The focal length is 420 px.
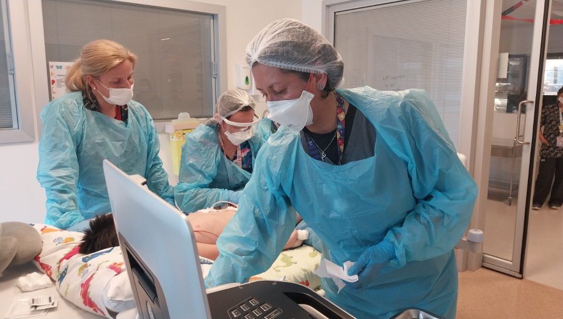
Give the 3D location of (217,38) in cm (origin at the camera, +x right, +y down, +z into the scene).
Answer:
(-53, -100, 345)

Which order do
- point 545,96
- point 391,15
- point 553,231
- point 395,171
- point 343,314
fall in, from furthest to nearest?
point 545,96, point 553,231, point 391,15, point 395,171, point 343,314

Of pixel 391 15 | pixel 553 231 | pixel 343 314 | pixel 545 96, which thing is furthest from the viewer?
pixel 545 96

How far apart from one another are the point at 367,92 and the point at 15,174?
7.84 feet

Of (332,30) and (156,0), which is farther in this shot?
(332,30)

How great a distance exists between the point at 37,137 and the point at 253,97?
1701 millimetres

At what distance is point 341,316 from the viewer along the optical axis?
2.70 ft

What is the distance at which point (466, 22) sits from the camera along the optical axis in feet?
8.95

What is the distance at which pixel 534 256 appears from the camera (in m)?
3.39

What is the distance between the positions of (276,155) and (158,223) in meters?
0.72

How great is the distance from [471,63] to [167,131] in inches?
87.0

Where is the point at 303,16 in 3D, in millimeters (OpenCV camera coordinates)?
(203, -1346, 3934)

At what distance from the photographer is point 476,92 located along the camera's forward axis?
109 inches

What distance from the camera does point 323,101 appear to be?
3.87 ft

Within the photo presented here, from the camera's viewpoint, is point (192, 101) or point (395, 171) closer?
point (395, 171)

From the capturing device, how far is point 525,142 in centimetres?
271

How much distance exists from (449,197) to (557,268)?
107 inches

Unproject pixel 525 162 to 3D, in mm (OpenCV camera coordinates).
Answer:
(1599, 23, 2734)

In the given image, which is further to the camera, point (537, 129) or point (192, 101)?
point (192, 101)

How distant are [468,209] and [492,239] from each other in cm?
229

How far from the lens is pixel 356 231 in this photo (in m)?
1.15

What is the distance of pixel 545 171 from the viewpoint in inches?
185

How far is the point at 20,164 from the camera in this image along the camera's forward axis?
2.62m
